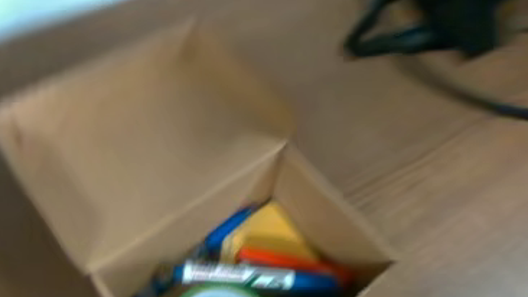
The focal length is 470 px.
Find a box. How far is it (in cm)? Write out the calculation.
Position in the image: (143, 142)
Edges: (88, 276), (289, 138)
Size in pixels = sqrt((289 - 88)**2 + (276 - 138)**2) = 244 px
Actual size ~ 19.6 cm
Depth = focal length * actual size / size in pixels = 470 * 19.6 / 244 = 37.8 cm
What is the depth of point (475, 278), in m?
0.468
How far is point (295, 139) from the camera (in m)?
0.534
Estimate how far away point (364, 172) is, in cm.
52.0
